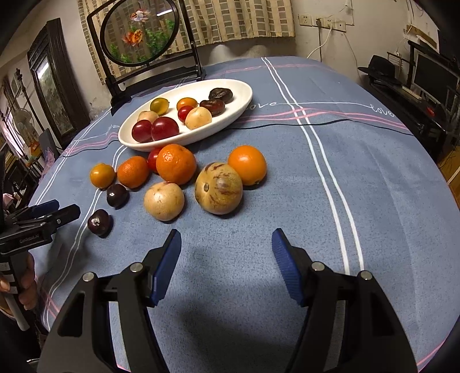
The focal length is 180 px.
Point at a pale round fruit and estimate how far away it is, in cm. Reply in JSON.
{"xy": [163, 200], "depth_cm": 15.3}
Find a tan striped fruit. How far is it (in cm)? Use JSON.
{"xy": [218, 188], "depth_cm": 13.8}
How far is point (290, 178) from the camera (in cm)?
17.2
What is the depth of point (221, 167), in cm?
14.6
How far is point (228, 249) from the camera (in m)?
0.138
